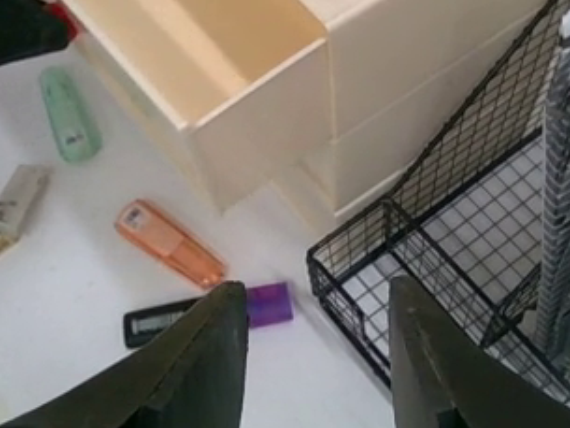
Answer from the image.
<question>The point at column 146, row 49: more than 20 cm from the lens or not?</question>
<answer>yes</answer>
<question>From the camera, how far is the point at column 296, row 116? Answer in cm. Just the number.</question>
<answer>31.4</answer>
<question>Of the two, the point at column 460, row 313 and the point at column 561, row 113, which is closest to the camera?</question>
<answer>point at column 561, row 113</answer>
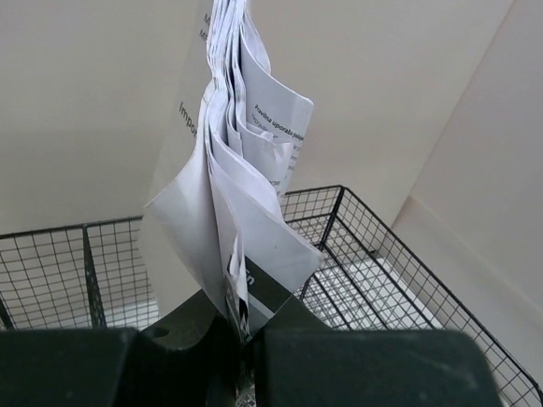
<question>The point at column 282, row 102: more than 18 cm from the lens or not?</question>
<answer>no</answer>
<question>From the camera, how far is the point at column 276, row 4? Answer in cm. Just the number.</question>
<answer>36.9</answer>
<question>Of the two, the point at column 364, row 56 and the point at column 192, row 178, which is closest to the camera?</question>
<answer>point at column 192, row 178</answer>
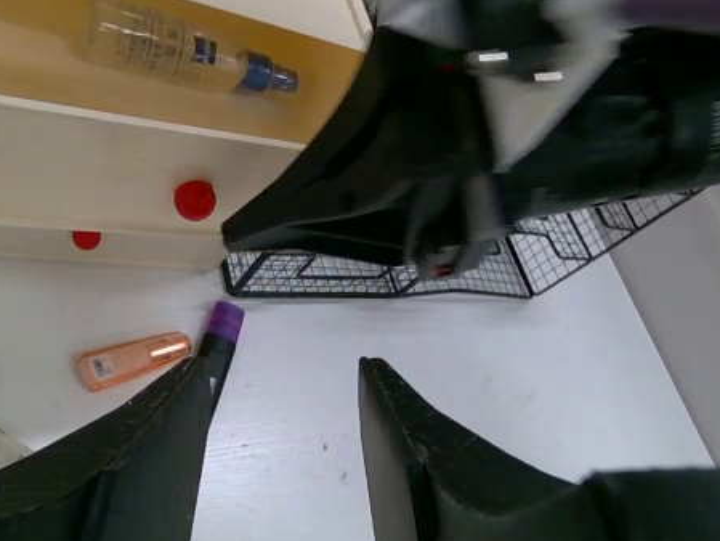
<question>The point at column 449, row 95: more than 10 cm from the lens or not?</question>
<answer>yes</answer>
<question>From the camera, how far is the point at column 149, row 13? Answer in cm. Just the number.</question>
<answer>29.3</answer>
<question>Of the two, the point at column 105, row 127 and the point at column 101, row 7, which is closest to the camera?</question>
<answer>point at column 105, row 127</answer>
